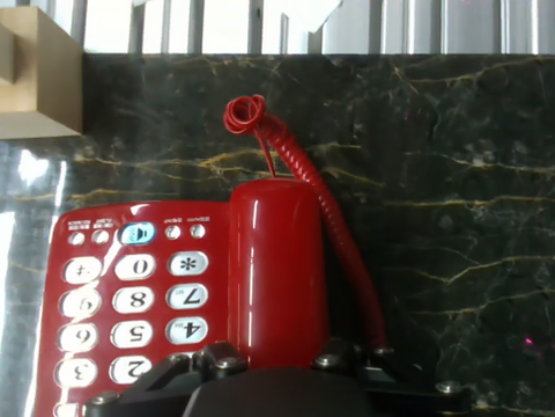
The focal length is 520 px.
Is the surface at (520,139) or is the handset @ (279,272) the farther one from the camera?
The surface at (520,139)
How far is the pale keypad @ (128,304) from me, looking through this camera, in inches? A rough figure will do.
12 inches
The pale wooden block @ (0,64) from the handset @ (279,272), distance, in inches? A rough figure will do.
7 inches
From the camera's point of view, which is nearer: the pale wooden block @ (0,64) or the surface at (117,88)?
The pale wooden block @ (0,64)
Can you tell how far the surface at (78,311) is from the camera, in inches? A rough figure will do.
12 inches
